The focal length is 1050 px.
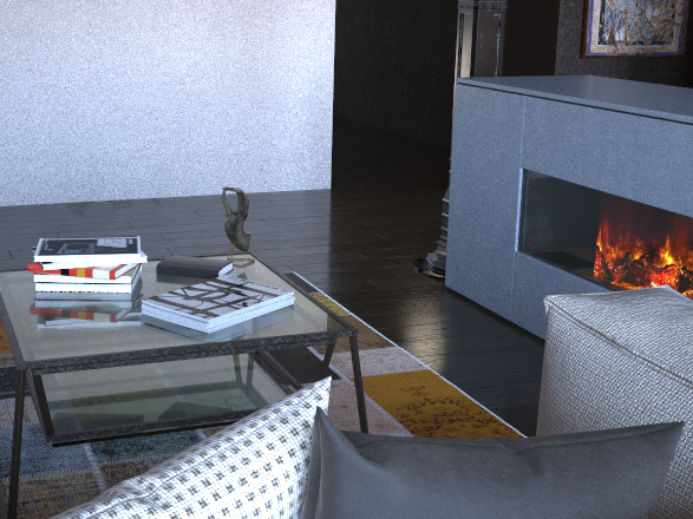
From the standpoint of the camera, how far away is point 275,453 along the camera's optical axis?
40.7 inches

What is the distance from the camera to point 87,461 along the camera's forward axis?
102 inches

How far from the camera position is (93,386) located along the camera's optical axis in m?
2.56

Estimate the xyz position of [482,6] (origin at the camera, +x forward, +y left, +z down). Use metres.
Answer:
(4.19, -0.54, -1.01)

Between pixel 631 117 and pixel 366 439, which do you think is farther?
pixel 631 117

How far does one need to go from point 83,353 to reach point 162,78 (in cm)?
374

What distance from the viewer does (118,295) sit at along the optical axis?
8.52ft

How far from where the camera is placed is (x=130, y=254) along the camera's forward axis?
2.62 metres

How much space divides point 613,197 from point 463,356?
697 mm

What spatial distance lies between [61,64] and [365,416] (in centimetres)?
369

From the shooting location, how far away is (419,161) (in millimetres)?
7368

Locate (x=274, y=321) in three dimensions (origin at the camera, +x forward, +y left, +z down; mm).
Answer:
(2439, 168, 144)

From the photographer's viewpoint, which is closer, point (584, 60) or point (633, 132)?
point (633, 132)

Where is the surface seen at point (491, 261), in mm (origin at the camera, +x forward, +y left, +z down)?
(3888, -528, 5)

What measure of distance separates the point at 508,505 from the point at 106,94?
4.92m

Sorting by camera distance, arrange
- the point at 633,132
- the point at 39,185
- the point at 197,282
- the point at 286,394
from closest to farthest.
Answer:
the point at 286,394
the point at 197,282
the point at 633,132
the point at 39,185

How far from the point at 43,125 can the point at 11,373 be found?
105 inches

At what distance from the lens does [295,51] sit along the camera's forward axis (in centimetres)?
597

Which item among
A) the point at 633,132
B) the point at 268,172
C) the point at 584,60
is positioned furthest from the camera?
the point at 584,60

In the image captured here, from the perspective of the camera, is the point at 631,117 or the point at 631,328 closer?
the point at 631,328

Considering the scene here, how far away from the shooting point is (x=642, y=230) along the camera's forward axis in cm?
314

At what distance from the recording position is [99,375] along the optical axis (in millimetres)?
2635

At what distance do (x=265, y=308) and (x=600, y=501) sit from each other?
1461 mm
